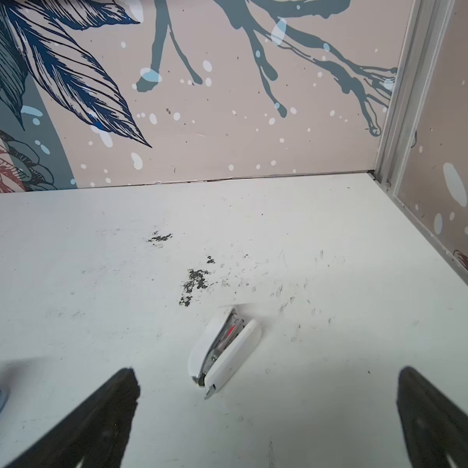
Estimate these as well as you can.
Prompt: open gripper how much for the stapler near x=227, y=342?
A. 10.3 cm
B. 2.2 cm
C. 3.7 cm
D. 6.1 cm
Response: C

Prompt: Depth to the stapler near x=227, y=342, please.
A. 20.1 cm
B. 43.7 cm
Response: A

